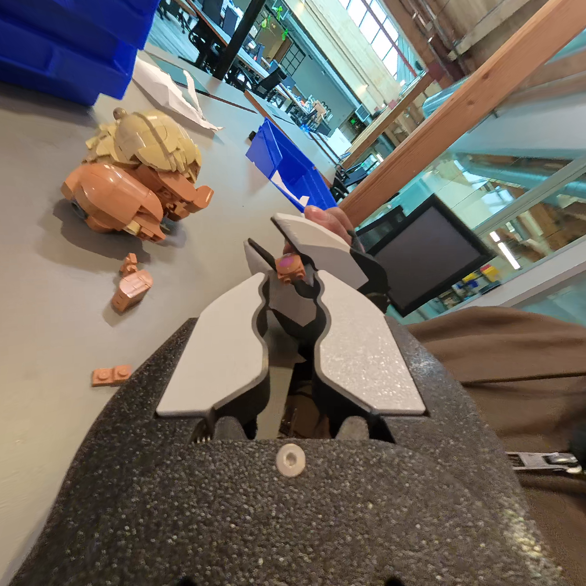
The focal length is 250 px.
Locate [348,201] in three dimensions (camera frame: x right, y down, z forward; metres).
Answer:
(0.360, -0.598, 1.608)

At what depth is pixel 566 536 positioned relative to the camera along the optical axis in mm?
119

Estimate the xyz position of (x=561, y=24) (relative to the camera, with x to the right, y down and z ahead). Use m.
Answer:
(1.182, -1.181, 1.082)

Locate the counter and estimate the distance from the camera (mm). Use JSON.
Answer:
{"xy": [47, 317], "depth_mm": 129}

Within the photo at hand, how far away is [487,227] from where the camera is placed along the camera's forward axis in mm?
2539

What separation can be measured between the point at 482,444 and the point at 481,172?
18.002 feet

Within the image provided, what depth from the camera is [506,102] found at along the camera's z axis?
3.883 metres

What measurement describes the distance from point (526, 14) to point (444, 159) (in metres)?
1.923

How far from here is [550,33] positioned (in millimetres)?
1099

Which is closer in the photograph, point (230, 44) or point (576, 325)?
point (576, 325)

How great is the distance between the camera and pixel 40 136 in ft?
0.627

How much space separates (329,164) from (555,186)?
2087mm

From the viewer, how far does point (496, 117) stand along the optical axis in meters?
4.001

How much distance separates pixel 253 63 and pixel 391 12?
8.760 feet

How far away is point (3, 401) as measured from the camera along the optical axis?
0.336ft

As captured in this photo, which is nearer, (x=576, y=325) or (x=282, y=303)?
(x=282, y=303)

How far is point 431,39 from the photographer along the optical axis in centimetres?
418.6

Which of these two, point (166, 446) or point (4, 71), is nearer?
point (166, 446)
